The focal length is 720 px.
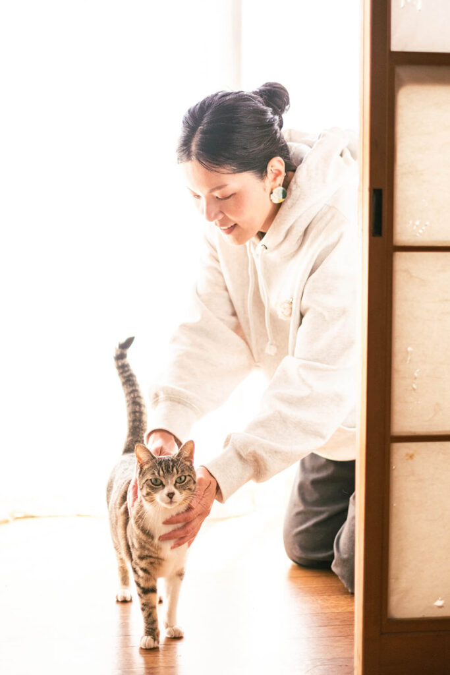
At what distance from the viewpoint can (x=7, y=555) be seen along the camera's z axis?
227 centimetres

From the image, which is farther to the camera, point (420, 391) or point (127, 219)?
point (127, 219)

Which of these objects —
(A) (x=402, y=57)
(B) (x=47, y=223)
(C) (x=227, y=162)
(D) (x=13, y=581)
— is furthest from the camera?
(B) (x=47, y=223)

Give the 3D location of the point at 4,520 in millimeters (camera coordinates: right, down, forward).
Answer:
(-801, 664, 2625)

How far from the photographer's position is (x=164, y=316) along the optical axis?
2660 mm

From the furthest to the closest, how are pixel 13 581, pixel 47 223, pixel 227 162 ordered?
pixel 47 223, pixel 13 581, pixel 227 162

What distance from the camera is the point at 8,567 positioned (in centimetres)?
216

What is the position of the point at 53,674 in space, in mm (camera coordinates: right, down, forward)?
(-357, 699, 1502)

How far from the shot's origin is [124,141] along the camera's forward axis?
260 centimetres

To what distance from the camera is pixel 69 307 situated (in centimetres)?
261

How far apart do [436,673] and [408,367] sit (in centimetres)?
60

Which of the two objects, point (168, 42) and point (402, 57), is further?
point (168, 42)

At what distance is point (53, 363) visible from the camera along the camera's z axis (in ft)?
8.64

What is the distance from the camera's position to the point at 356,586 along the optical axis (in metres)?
1.42

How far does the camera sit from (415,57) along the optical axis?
1323mm

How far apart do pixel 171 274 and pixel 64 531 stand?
985mm

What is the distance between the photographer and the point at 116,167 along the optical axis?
261 centimetres

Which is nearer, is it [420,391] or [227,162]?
[420,391]

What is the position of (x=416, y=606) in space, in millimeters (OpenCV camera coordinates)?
(377, 529, 1421)

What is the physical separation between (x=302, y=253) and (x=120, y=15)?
1306 millimetres

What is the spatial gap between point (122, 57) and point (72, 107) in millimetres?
252

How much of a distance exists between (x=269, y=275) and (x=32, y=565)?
113cm

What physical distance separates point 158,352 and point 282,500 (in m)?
0.77
